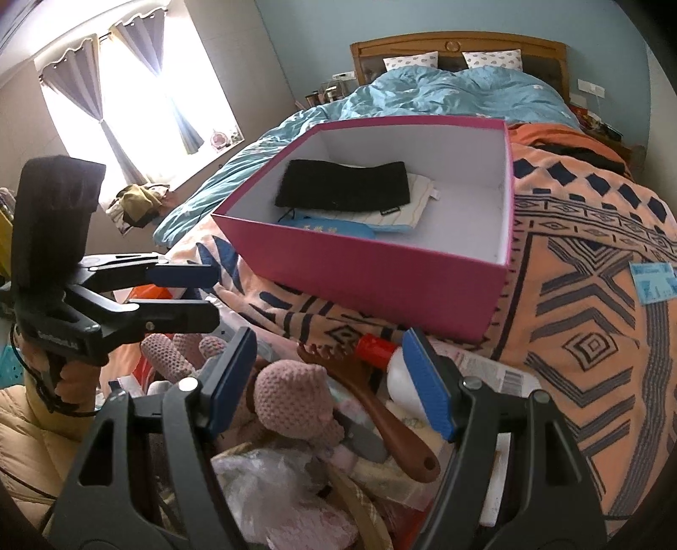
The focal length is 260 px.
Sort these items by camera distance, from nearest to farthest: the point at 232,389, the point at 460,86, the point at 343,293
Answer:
the point at 232,389 → the point at 343,293 → the point at 460,86

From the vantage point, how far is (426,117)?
277mm

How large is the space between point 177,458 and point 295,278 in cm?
23.1

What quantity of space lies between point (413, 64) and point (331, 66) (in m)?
0.929

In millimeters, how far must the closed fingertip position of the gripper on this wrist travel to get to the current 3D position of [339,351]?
89

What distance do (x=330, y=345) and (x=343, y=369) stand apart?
4.6 cm

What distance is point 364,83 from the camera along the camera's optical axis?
1.819 m

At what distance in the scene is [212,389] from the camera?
0.070 m

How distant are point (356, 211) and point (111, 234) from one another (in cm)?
206.2

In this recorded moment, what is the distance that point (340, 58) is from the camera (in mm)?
1830

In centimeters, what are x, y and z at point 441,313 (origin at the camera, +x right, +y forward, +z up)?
(8.3, 17.6, -3.4)

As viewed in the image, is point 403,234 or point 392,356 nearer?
point 392,356

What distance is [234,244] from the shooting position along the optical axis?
29.3 cm

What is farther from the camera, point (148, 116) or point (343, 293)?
point (148, 116)

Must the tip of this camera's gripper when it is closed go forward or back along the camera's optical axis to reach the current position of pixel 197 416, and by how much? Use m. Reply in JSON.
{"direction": "back", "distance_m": 0.069}

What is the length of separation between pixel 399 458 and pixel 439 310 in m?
0.106

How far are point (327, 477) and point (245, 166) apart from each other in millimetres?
1116

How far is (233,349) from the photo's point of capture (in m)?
0.091

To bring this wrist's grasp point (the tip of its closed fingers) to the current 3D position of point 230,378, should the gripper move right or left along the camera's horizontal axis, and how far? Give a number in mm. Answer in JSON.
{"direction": "left", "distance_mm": 35}

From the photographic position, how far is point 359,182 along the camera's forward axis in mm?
349

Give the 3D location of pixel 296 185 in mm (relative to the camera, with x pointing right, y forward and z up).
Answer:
(-43, 336, 108)

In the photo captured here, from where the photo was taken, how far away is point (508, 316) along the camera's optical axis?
190mm

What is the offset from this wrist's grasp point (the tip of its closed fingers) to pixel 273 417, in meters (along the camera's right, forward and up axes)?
(-0.034, 0.004, -0.052)

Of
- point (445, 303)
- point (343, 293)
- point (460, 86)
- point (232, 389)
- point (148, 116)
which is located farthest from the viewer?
point (148, 116)

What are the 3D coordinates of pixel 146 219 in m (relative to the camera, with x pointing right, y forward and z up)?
(-1.420, 1.646, 0.368)

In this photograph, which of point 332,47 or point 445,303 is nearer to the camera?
point 445,303

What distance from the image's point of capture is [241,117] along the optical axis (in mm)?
2132
